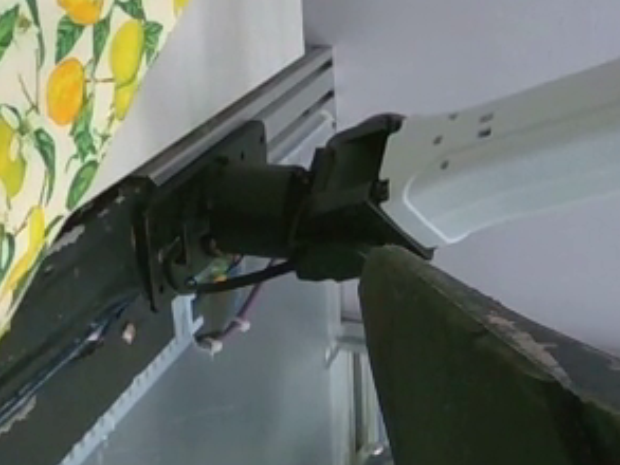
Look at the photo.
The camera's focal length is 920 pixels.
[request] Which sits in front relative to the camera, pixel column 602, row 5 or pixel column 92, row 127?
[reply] Pixel column 92, row 127 is nearer the lens.
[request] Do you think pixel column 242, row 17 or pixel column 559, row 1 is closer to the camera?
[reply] Pixel column 242, row 17.
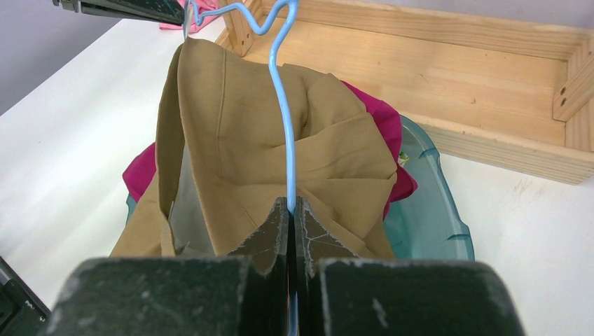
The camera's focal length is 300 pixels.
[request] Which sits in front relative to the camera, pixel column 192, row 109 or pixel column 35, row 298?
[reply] Pixel column 192, row 109 is nearer the lens.
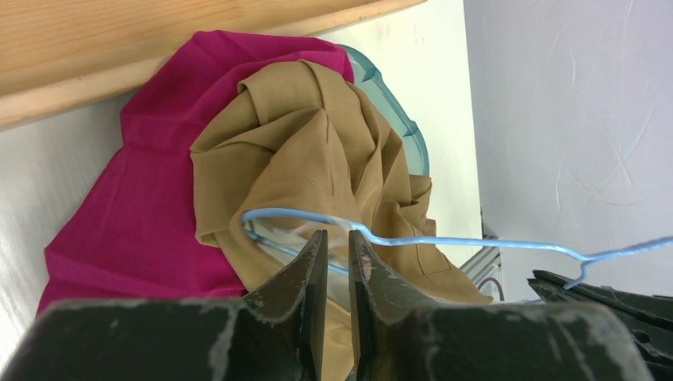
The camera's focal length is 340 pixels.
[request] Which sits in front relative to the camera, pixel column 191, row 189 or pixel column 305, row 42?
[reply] Pixel column 191, row 189 is nearer the lens.
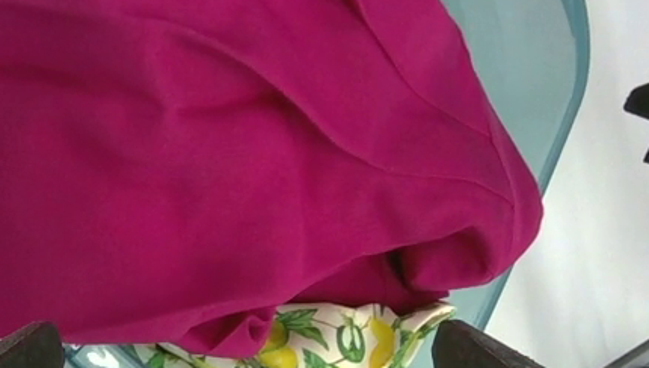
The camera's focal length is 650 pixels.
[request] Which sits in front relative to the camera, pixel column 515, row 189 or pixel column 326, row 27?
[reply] Pixel column 326, row 27 is nearer the lens.
